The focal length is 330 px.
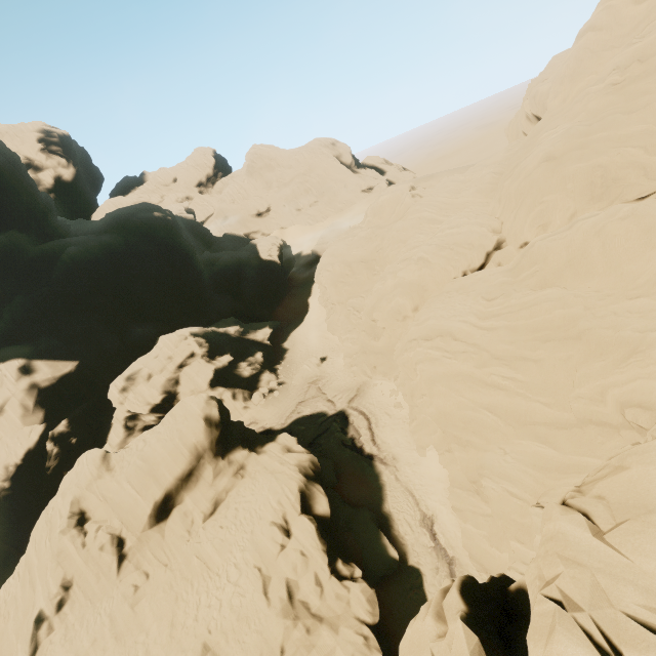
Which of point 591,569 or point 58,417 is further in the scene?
point 58,417

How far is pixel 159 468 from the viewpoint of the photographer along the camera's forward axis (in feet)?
72.3

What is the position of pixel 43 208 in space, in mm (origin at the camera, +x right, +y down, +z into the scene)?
(-44958, -18874, 51844)

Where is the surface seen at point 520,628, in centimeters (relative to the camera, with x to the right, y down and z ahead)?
(329, 516, 562)

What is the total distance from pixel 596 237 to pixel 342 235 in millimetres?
35558

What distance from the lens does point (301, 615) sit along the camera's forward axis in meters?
16.1

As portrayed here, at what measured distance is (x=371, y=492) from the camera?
25.6m

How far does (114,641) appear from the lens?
53.8ft

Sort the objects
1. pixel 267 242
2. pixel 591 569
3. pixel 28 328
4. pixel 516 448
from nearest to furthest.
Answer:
pixel 591 569, pixel 516 448, pixel 28 328, pixel 267 242

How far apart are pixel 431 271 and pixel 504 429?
46.2 feet

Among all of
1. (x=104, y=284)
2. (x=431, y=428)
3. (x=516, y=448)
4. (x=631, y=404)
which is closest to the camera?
(x=631, y=404)

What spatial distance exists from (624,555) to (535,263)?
19.7m

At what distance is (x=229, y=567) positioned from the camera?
716 inches

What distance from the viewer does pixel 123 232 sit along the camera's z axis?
53000mm

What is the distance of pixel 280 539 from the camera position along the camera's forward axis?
19.0 meters

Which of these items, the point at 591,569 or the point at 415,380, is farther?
the point at 415,380

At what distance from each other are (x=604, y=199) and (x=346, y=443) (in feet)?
89.7

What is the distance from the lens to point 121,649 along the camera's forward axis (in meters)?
16.1

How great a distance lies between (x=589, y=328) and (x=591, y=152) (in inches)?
530

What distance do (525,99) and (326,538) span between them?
46.7m

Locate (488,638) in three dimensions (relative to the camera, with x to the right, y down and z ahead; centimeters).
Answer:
(252, 487, 515)

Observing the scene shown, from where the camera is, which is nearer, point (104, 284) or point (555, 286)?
point (555, 286)

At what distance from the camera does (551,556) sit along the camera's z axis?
5.18 metres
